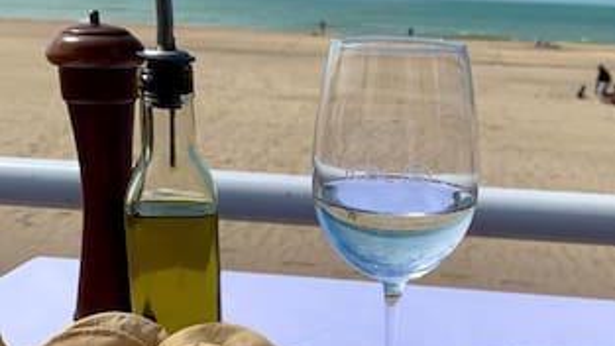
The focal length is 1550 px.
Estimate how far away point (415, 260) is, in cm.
101.6
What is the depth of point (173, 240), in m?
1.08
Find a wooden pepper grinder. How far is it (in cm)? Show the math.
Location: (101, 152)
Opposite edges: (97, 14), (105, 309)
Apparent span = sqrt((105 - 97)**2 + (309 - 14)**2) = 295 px
Real span ~ 21.3 cm
Depth = focal length * real span / apparent span = 1550 * 21.3 / 295 = 111.9 cm
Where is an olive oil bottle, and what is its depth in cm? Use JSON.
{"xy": [171, 191], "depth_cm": 107.9}
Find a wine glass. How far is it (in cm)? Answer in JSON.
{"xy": [395, 158], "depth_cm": 97.8}
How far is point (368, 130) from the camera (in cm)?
97.4
